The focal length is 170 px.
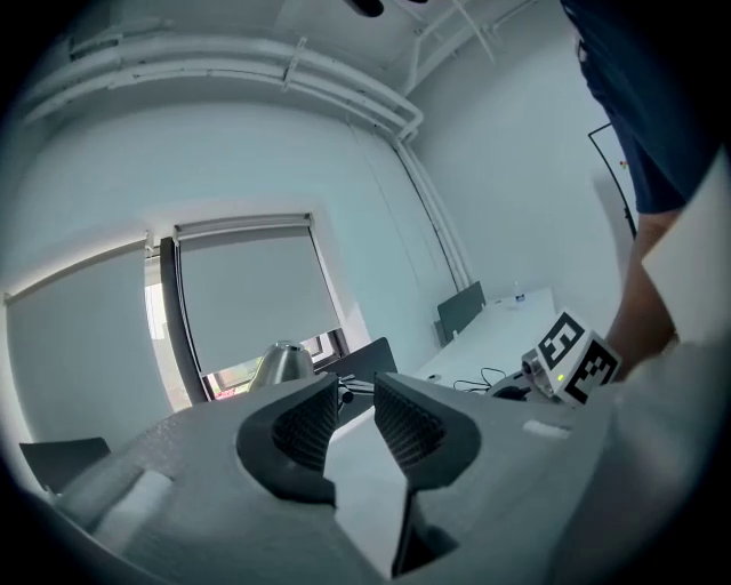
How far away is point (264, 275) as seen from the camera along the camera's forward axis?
777mm

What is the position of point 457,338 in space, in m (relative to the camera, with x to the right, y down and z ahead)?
(0.595, 0.310, 1.004)

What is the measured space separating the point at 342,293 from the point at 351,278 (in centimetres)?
10.2

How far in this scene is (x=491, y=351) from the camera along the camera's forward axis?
0.685 m

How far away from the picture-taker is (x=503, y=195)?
1190 mm

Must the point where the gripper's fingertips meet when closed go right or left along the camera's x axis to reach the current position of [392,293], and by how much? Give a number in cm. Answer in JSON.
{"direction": "right", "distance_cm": 15.0}

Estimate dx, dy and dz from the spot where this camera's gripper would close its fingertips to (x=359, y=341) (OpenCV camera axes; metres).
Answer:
(-0.034, 0.206, 0.750)

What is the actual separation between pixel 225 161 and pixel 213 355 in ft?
3.117

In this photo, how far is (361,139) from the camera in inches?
51.21

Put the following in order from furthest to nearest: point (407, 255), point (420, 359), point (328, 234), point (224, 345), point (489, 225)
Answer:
point (489, 225) > point (407, 255) > point (420, 359) > point (328, 234) > point (224, 345)

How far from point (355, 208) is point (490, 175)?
136.5 centimetres

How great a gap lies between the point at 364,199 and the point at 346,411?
3.839 ft

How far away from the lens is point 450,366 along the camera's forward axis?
73.7 centimetres

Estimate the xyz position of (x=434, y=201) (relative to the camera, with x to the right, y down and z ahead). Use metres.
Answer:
(0.693, -0.877, 1.522)

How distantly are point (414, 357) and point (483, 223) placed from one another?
1388mm

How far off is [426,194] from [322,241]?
1188 mm

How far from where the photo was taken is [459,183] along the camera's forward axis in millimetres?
1429

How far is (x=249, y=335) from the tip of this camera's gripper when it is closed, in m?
0.779

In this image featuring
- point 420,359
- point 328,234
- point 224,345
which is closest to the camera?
point 224,345

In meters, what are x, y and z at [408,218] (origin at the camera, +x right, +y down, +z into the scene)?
(0.348, -0.567, 1.282)

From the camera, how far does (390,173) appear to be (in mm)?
1361

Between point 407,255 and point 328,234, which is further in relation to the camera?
point 407,255

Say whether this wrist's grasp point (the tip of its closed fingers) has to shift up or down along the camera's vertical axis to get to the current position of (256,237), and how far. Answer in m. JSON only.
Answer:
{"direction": "up", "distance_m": 0.332}

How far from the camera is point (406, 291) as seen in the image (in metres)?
1.027

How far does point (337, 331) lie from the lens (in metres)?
0.970

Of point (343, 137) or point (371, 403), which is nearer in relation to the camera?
point (371, 403)

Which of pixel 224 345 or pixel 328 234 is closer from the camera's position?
pixel 224 345
